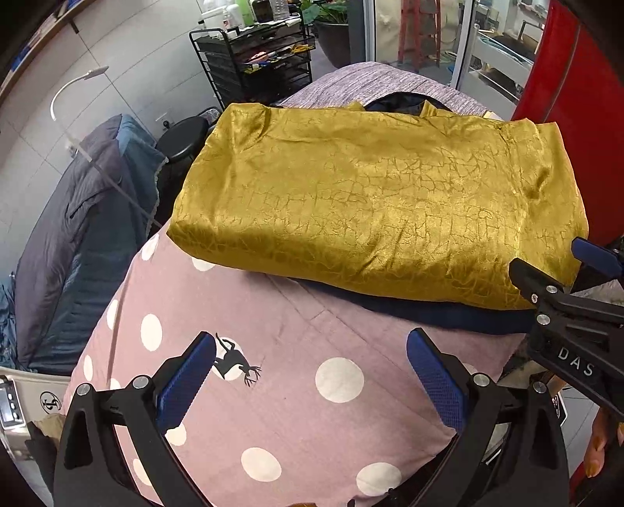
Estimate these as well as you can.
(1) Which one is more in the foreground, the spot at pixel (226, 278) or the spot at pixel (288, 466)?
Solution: the spot at pixel (288, 466)
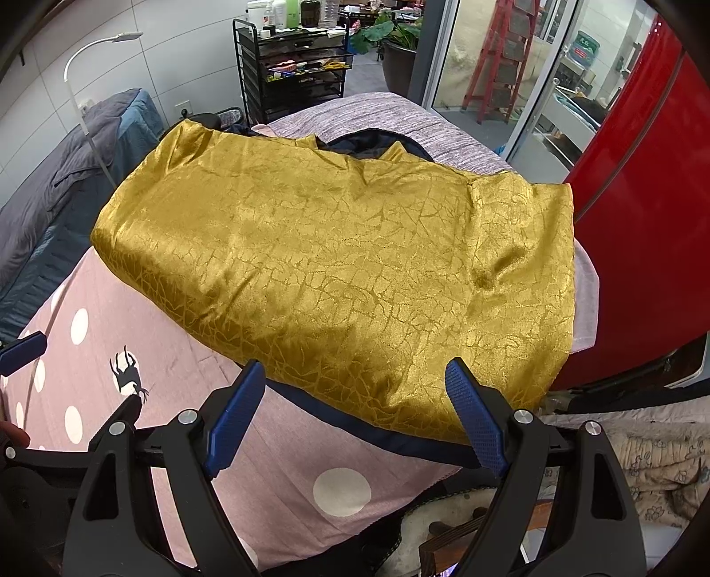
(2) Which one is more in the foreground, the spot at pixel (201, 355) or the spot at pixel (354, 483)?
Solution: the spot at pixel (354, 483)
